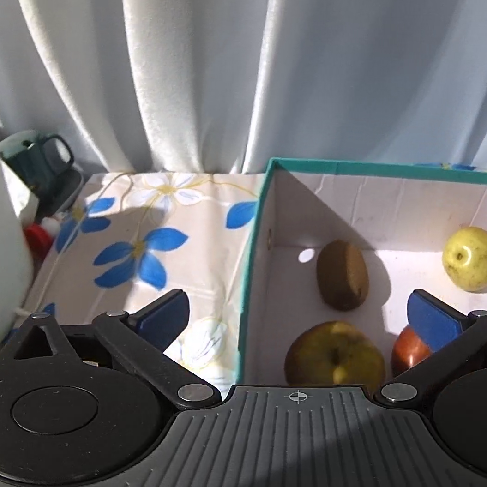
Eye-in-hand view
- To place the brown kiwi at (x=343, y=282) at the yellow apple at (x=471, y=255), which direction across the image would it travel, left or right?
- Right.
- How do I get the red apple at (x=410, y=351) to the location of the brown kiwi at (x=343, y=282)? Answer in camera directions: left/right, up/down, forward/back.
- 4.2 centimeters left; 4.1 centimeters up; 5.9 centimeters forward.
- Is the measured width of the brown kiwi at (x=343, y=282) below 2 centimeters? Write 1 for yes and 0 for no.
- 0
- The red apple at (x=410, y=351) won't move. To reach it, does the yellow apple at (x=471, y=255) go up or down in the image?
- Down.
